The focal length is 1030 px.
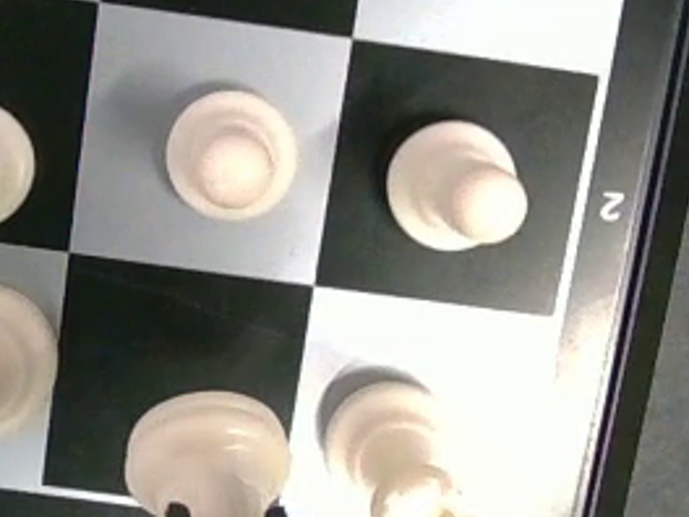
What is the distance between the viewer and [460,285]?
13.4 centimetres

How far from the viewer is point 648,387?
0.464ft

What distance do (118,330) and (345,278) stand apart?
0.030 metres

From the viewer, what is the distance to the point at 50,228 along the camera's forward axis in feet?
0.415

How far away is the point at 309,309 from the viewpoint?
0.435ft

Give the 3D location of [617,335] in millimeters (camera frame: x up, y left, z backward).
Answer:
(-10, -35, -139)

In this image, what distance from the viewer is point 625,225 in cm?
13.6

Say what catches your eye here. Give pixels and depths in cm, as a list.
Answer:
- pawn (236,152): 10.5 cm

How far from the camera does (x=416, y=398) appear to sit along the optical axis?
0.132m

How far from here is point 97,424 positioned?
0.132 meters

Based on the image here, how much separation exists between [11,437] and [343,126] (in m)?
0.059

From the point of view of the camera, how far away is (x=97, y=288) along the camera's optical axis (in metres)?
0.129

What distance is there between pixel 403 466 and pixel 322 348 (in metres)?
0.022

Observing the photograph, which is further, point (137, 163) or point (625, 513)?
point (625, 513)

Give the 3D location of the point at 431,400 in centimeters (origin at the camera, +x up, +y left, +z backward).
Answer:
(-1.8, -1.1, -13.4)

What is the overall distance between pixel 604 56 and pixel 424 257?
34 mm

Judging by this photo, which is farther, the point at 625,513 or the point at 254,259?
the point at 625,513

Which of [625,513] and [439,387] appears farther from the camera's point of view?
[625,513]
